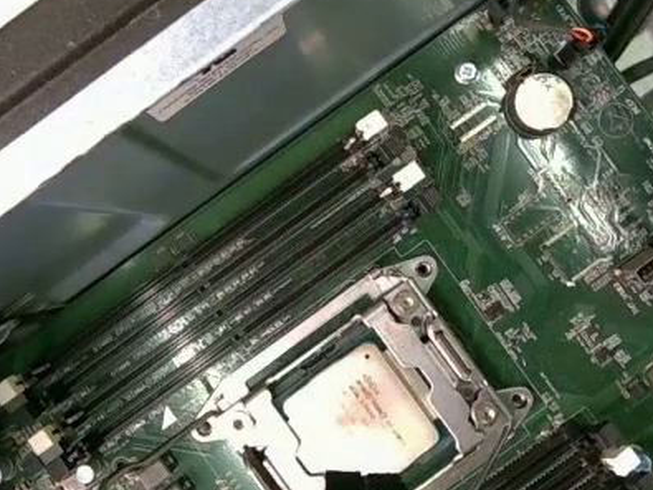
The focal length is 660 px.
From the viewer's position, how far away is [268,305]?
227mm

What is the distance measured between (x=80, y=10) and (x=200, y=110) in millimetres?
59

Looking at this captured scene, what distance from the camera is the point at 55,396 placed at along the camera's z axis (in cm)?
22.3

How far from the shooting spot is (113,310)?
225 millimetres

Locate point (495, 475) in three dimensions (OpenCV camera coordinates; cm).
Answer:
(5.8, 7.9, 22.7)

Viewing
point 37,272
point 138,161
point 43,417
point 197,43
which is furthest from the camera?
point 43,417

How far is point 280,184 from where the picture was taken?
0.23m

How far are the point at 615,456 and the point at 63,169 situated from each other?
0.20 m

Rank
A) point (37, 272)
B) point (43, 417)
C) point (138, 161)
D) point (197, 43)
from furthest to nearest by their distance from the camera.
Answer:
point (43, 417) → point (37, 272) → point (138, 161) → point (197, 43)

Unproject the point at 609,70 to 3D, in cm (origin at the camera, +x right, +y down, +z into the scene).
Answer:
(9.9, -6.1, 22.7)

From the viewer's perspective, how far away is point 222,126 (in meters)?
0.16

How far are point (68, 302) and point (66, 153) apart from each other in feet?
0.54

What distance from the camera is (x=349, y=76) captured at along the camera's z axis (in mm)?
206

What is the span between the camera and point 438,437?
222mm

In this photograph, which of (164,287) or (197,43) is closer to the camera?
(197,43)

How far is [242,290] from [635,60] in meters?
0.17

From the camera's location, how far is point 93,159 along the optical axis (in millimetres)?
121

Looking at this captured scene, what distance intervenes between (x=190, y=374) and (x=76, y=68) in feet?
0.54

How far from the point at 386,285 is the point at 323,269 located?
22 mm

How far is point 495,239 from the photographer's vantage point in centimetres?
22.8

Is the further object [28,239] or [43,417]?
[43,417]

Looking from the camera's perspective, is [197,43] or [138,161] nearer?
[197,43]

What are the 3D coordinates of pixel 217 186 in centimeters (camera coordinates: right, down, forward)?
(-3.7, -2.0, 22.0)
